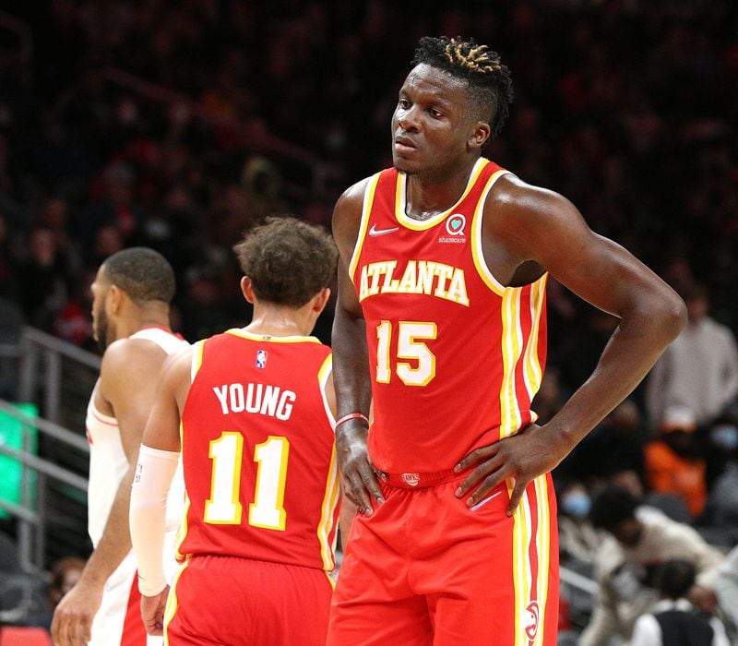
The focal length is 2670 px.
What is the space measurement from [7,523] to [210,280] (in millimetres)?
4410

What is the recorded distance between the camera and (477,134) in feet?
24.1

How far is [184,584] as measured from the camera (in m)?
8.19

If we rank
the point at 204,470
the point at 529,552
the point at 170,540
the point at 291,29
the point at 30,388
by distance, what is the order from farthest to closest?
the point at 291,29 → the point at 30,388 → the point at 170,540 → the point at 204,470 → the point at 529,552

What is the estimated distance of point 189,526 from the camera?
836 cm

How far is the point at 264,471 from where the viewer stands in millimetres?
8242

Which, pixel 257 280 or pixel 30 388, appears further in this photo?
pixel 30 388

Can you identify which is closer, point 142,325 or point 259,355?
point 259,355

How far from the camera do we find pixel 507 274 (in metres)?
7.08

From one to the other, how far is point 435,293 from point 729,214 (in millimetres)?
24200

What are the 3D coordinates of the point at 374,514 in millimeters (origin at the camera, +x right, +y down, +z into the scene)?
(14, 520, 7254)

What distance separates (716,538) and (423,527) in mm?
14540

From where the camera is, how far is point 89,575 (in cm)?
913

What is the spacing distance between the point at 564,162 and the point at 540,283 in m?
24.5

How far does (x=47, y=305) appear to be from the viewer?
22.3 meters

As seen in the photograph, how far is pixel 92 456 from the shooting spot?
10148 mm

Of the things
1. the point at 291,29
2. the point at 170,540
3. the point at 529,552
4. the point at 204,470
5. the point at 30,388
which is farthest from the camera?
the point at 291,29

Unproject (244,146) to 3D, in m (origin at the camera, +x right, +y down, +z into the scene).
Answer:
(-1.38, -1.94, 29.42)

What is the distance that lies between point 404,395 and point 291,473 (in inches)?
47.4

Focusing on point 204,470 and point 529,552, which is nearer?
point 529,552

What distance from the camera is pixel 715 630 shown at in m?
14.2

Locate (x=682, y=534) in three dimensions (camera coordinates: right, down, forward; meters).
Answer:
(2.05, 1.39, 17.53)

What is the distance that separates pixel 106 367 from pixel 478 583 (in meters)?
3.29
